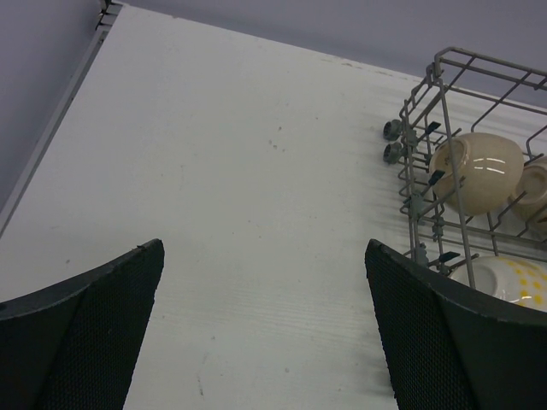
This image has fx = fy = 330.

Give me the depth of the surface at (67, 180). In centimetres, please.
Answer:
Estimated at 42.9 cm.
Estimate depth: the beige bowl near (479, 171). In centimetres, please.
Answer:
40.5 cm from the camera.
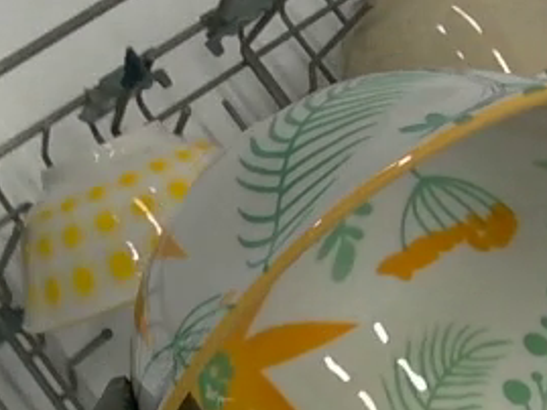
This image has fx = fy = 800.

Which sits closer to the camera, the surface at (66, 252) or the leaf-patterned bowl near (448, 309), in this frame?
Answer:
The leaf-patterned bowl near (448, 309) is closer.
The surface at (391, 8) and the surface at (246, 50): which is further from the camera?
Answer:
Looks like the surface at (246, 50).
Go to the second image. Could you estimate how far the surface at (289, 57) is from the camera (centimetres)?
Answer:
It's 46.3 cm away.
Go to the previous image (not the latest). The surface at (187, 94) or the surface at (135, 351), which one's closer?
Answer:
Looks like the surface at (135, 351).
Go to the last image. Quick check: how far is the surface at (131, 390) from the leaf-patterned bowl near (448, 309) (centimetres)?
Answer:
Close to 8.9 cm.
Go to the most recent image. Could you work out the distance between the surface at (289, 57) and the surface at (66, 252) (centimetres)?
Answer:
My estimate is 22.1 cm.
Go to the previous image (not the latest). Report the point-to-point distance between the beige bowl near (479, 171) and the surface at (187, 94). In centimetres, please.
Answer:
Roughly 42.9 cm.
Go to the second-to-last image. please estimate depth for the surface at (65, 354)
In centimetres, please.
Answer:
Depth: 8.2 cm.
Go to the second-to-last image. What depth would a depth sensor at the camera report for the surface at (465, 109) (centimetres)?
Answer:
The depth is 63.4 cm.
